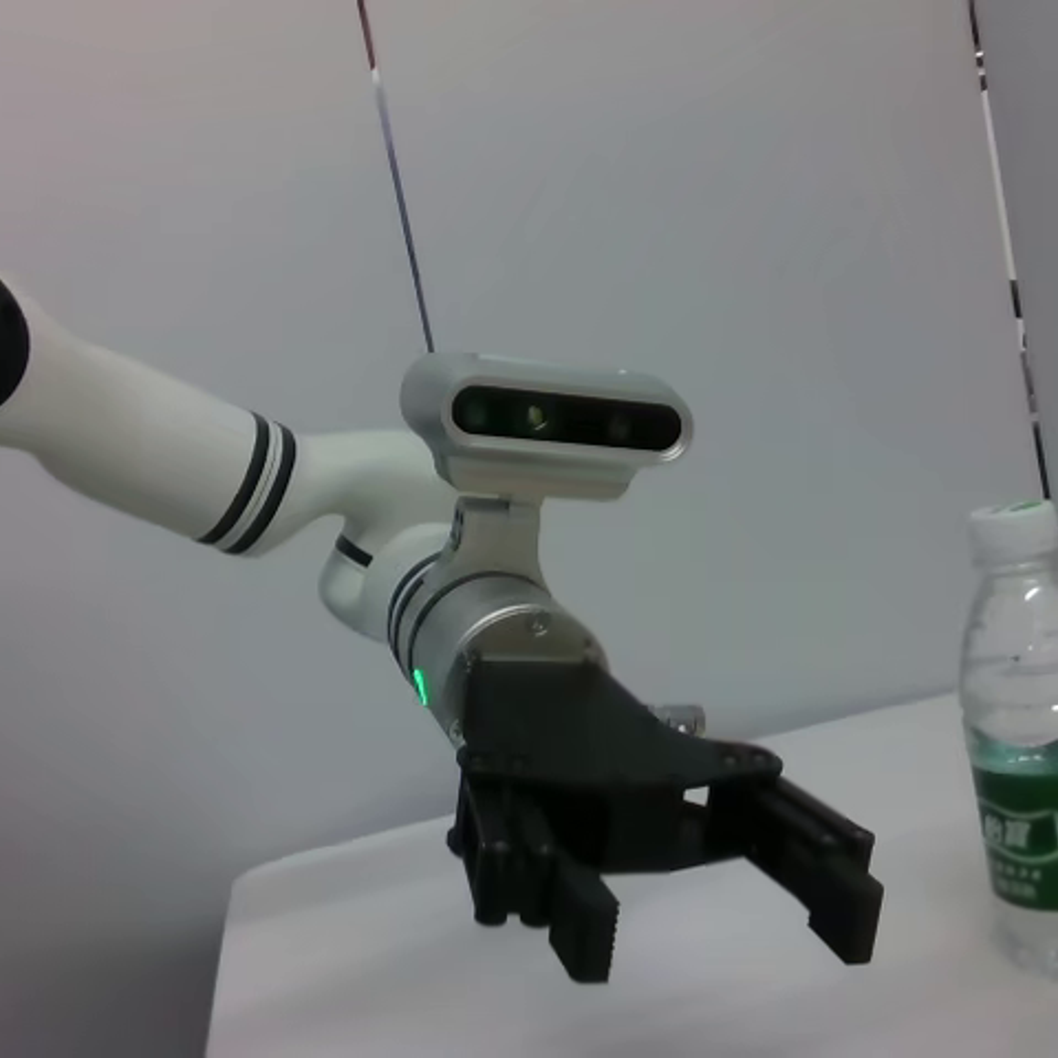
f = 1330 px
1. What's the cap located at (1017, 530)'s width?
Probably around 2.0 centimeters.
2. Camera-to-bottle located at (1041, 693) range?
That's 49.3 centimeters.
